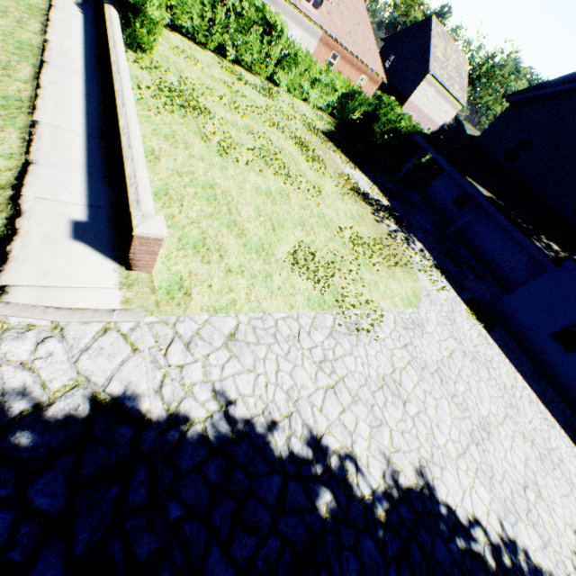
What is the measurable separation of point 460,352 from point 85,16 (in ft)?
53.3

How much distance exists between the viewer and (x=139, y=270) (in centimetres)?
463

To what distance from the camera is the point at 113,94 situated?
6.77 m

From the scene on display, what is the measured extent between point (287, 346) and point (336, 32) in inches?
1451

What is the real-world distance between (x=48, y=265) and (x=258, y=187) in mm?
6001

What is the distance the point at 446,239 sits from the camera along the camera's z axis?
17.0 meters

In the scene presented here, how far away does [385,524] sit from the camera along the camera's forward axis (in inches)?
170

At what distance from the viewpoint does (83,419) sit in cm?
318

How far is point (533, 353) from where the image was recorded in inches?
484

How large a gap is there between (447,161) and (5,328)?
18.1 m

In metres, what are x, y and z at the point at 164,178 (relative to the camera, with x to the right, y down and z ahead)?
(-2.83, -2.50, 6.59)

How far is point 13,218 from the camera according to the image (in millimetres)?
4082

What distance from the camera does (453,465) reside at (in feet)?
19.0

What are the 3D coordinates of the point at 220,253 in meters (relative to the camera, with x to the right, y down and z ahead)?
(-1.42, -0.73, 6.04)

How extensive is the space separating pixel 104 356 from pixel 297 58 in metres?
19.8

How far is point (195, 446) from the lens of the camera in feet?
11.9

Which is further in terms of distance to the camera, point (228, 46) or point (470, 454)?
point (228, 46)

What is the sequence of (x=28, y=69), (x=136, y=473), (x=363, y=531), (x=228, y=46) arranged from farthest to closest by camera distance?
(x=228, y=46), (x=28, y=69), (x=363, y=531), (x=136, y=473)

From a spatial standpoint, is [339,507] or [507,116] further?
[507,116]

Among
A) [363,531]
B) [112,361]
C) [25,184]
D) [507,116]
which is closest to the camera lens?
[112,361]

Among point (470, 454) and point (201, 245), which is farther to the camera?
point (470, 454)

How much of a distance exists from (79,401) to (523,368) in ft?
45.2

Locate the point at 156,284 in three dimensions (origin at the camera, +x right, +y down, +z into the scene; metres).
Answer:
(-2.18, -0.05, 4.76)
